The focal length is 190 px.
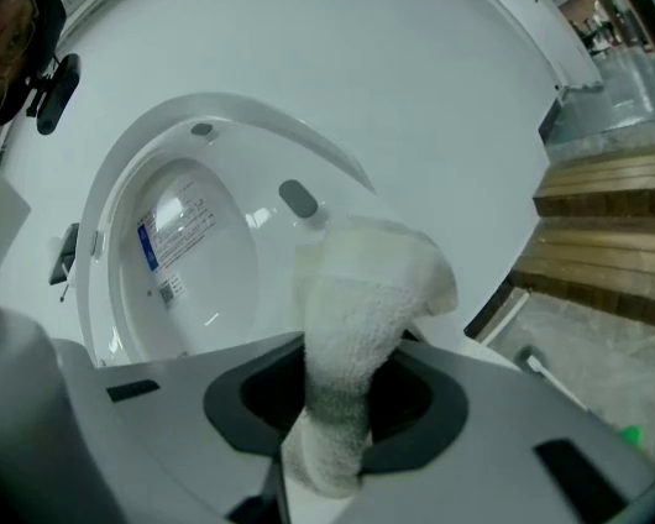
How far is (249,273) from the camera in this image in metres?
0.222

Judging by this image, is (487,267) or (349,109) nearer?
(349,109)

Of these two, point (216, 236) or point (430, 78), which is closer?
point (216, 236)

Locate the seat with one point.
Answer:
(249,153)

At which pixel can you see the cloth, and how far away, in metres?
(361, 300), 0.083 metres

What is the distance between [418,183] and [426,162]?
0.235ft

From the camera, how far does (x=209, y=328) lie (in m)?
0.218

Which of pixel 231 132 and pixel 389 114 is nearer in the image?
pixel 231 132

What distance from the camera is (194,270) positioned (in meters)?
0.221

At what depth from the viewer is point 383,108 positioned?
0.390 metres

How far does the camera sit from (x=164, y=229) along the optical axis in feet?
0.731

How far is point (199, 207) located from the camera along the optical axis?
22.5cm

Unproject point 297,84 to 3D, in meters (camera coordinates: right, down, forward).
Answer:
(-0.084, -0.448, 0.355)

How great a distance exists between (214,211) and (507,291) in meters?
0.911

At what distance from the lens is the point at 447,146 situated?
17.00 inches

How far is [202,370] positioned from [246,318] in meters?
0.172

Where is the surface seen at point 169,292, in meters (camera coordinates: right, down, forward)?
(-0.217, 0.046, 0.218)

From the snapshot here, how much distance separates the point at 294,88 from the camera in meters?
0.355

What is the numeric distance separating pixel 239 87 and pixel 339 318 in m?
0.586
